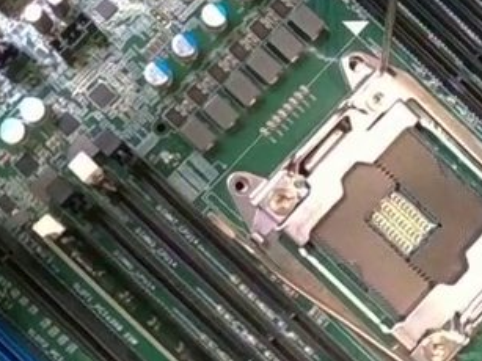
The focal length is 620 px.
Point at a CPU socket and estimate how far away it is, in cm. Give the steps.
Position in the image: (394, 189)
Edge pixels: (321, 306), (479, 138)
Size in the image = √((479 - 321)² + (306 - 138)²) = 231 px
Real size ≈ 7.8 cm
Distance = focal length × real size / size in the image = 620 × 7.8 / 231 = 20.9 cm
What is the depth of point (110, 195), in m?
0.20
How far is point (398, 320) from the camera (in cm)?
20.2
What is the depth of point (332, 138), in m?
0.20
